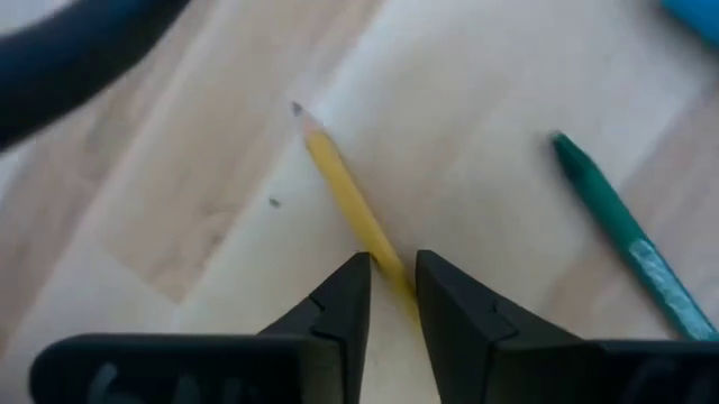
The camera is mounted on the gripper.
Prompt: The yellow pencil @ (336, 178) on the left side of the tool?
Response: Yep

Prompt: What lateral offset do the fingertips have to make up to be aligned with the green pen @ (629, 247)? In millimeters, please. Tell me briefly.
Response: Estimate: 67 mm to the right.

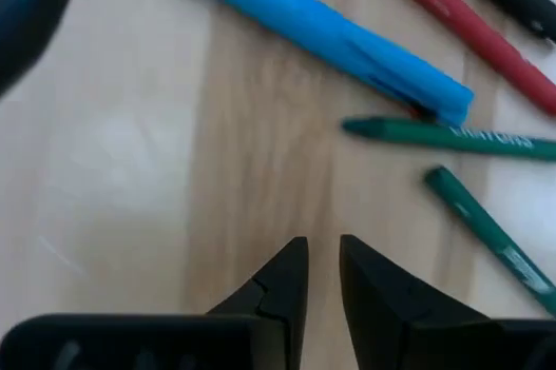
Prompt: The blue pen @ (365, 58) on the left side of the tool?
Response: Nope

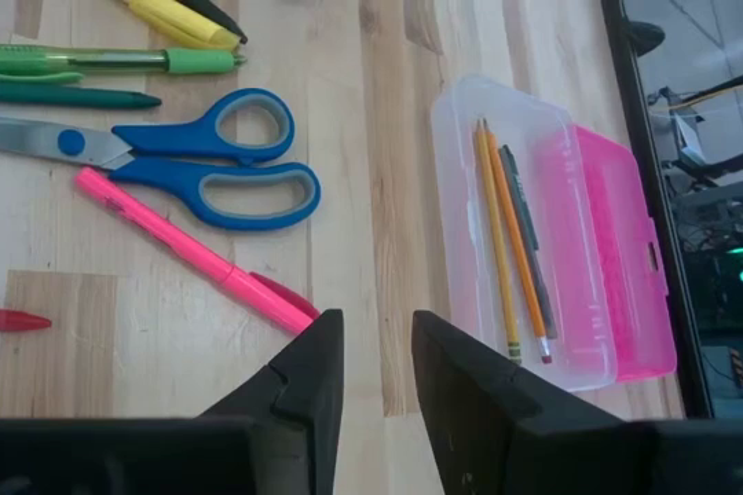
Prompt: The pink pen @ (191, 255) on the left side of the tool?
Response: Yep

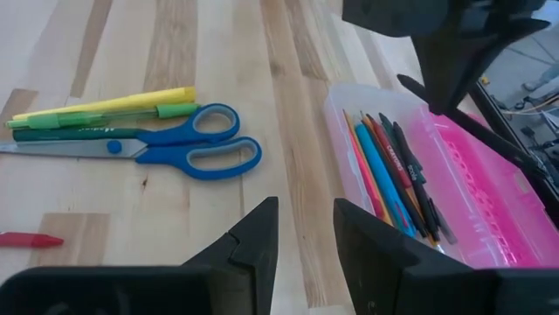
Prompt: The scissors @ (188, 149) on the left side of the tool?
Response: Yep

